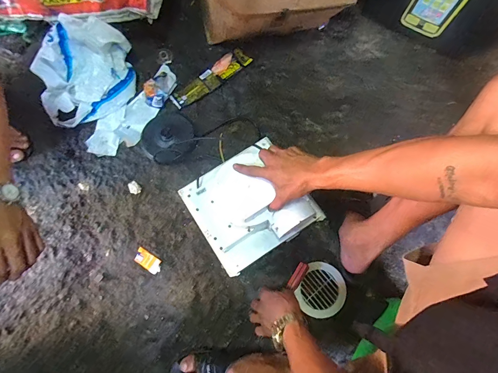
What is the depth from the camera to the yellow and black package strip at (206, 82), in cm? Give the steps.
Edges: (175, 105), (245, 53)
True span parallel to the image plane ≈ 25.8 cm
Span in pixels = √((245 - 175)² + (105 - 53)²) = 87 px
Focal length ≈ 300 px
Depth = focal length · true span / span in pixels = 300 · 25.8 / 87 = 89.0 cm
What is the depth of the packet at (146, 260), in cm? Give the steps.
Edges: (136, 253), (160, 270)
True span parallel to the image plane ≈ 7.1 cm
Span in pixels = √((160 - 136)² + (270 - 253)²) = 29 px
Depth = focal length · true span / span in pixels = 300 · 7.1 / 29 = 73.4 cm
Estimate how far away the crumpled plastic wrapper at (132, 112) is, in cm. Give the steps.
Edges: (88, 152), (176, 76)
True span parallel to the image plane ≈ 32.1 cm
Span in pixels = √((176 - 88)² + (152 - 76)²) = 116 px
Depth = focal length · true span / span in pixels = 300 · 32.1 / 116 = 83.0 cm
